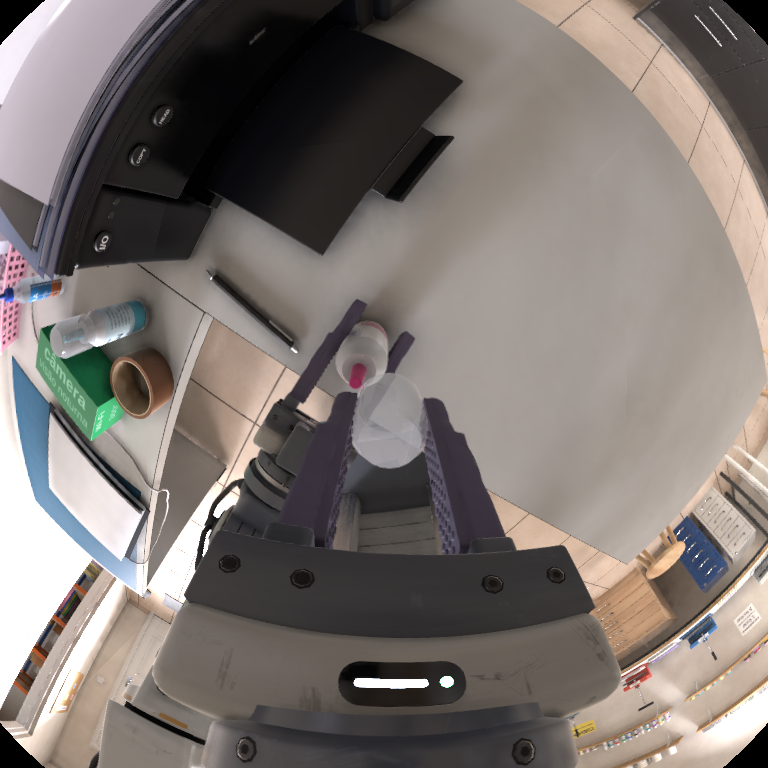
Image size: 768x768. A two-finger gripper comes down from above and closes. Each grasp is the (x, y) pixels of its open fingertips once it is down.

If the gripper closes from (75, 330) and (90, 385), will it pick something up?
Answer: No

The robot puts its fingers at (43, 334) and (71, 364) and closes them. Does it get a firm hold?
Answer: No

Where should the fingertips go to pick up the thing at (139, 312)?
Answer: [[74, 304], [86, 361]]

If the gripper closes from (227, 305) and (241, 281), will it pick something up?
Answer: Yes

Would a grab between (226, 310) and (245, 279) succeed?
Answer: Yes

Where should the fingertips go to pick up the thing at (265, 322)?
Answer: [[247, 336], [271, 294]]

